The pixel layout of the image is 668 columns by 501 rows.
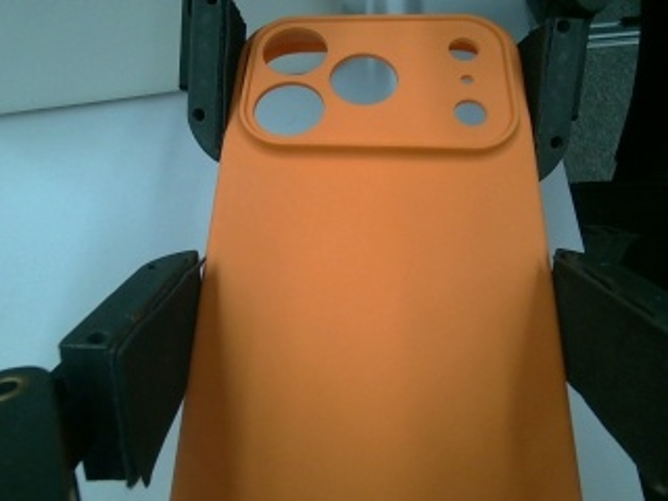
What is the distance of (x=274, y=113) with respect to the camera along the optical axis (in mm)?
105

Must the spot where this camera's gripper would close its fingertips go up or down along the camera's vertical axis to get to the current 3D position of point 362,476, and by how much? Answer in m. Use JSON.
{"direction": "down", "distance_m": 0.029}

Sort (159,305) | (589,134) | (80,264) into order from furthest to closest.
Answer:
(589,134) → (80,264) → (159,305)

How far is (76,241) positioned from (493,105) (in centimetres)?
23.0

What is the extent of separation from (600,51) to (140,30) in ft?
3.995

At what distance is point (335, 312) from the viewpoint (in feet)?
0.278

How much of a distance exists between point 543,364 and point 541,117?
0.060 metres

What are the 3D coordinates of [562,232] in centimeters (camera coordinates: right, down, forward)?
(10.4, -0.8, 20.8)

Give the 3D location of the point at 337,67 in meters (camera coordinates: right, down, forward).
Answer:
(0.001, -0.043, 0.108)

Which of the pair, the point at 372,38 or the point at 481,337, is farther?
the point at 372,38

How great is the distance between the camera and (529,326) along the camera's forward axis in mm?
84

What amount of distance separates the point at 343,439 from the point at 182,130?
0.801ft

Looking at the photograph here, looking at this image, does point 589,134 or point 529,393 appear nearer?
point 529,393

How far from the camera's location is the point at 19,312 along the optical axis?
22.9 cm

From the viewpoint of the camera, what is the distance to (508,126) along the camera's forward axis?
0.100 metres

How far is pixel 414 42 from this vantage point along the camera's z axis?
11.0cm

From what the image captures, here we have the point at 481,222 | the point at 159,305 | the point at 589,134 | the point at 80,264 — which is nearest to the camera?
the point at 159,305

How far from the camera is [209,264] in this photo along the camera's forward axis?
3.49 inches

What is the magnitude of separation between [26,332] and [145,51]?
0.166 m

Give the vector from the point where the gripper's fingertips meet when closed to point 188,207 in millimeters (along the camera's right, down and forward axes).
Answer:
(-87, -31, 132)

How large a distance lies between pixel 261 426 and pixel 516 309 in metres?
0.051

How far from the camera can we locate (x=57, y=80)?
0.902 ft

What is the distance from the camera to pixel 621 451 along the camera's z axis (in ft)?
0.531

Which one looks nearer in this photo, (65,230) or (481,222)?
(481,222)

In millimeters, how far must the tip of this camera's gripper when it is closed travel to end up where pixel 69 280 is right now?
190

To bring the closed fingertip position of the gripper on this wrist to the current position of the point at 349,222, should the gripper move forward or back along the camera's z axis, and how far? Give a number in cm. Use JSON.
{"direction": "back", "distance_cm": 2.2}

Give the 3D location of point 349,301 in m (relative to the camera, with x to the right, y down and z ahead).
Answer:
(0.003, 0.010, 0.086)
